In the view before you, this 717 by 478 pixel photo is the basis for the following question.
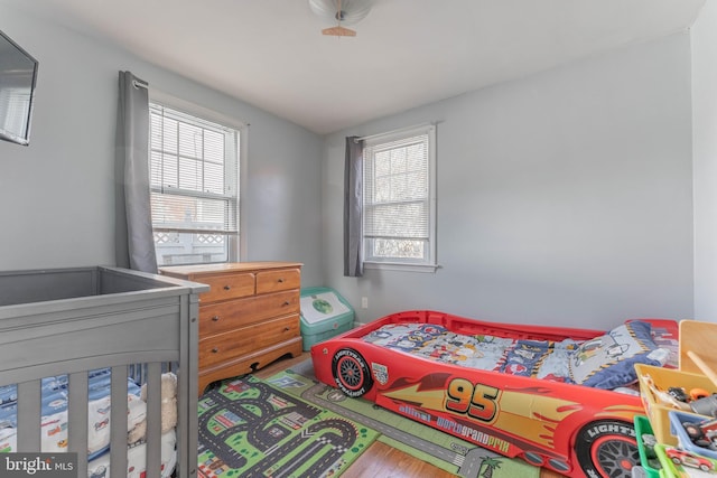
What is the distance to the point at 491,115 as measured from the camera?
249 centimetres

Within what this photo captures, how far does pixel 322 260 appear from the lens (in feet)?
11.9

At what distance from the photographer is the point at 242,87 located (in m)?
2.48

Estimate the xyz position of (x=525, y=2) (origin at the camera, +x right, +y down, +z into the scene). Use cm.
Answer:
(95, -134, 158)

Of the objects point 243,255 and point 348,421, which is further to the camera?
point 243,255

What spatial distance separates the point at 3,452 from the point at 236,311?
1.38 meters

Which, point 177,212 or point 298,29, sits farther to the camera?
point 177,212

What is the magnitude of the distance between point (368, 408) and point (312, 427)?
0.38 meters

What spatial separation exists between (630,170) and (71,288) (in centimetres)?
378

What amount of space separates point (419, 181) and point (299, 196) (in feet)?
4.60

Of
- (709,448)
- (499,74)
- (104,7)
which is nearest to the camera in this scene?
(709,448)

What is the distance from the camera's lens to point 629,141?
1.97 meters

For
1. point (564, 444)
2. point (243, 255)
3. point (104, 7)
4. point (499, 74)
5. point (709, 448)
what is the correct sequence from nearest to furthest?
1. point (709, 448)
2. point (564, 444)
3. point (104, 7)
4. point (499, 74)
5. point (243, 255)

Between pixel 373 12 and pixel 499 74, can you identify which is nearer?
pixel 373 12

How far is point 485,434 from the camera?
1436 millimetres

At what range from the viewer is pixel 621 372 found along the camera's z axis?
1307 mm

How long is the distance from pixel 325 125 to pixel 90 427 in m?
3.16

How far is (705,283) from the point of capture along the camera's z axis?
164cm

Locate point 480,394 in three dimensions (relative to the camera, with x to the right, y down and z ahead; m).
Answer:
(0.63, 0.81, 1.45)

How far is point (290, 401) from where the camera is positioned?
1860mm

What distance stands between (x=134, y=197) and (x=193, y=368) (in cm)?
153

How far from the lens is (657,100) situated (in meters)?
1.89

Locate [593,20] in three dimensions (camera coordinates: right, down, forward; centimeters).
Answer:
(145, -135, 172)
